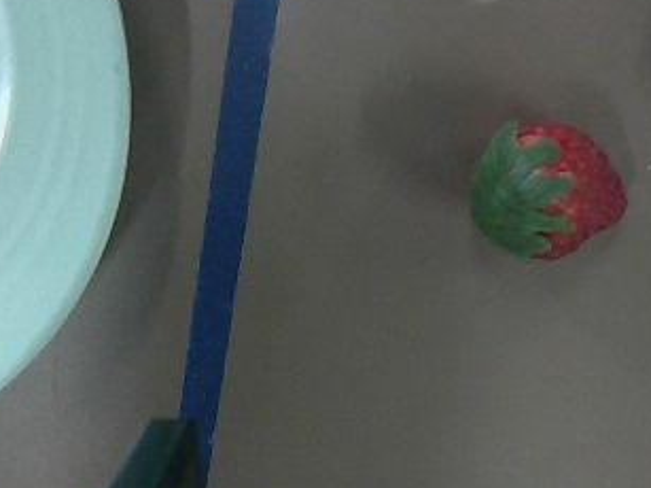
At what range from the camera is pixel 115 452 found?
270mm

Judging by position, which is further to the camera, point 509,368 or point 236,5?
point 509,368

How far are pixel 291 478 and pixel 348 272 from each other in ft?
0.205

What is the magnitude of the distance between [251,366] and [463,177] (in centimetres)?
7.3

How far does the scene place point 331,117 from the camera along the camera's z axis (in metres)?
0.232

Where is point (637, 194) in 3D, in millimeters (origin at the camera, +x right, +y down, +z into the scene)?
(76, -12, 237)

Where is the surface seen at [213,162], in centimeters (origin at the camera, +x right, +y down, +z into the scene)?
(-2.6, -1.9, 23.7)

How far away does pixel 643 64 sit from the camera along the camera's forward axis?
225 mm

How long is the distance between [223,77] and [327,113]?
0.025 metres

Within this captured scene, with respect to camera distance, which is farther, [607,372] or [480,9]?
[607,372]

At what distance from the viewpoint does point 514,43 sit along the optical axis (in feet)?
0.735

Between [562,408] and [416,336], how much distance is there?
45mm

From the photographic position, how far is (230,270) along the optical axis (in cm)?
24.8

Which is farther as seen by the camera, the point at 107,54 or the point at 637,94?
the point at 637,94

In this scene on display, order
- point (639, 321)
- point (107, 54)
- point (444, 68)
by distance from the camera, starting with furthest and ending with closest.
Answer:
point (639, 321), point (444, 68), point (107, 54)

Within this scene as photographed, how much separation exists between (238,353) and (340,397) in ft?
0.095

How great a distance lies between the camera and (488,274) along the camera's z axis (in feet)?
0.809

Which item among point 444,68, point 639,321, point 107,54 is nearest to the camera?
point 107,54

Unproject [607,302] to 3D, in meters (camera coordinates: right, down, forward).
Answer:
(0.072, 0.015, 0.249)

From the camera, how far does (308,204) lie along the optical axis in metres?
0.241

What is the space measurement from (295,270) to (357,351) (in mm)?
27

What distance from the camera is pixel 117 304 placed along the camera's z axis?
0.829 feet

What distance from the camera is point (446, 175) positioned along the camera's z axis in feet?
0.777
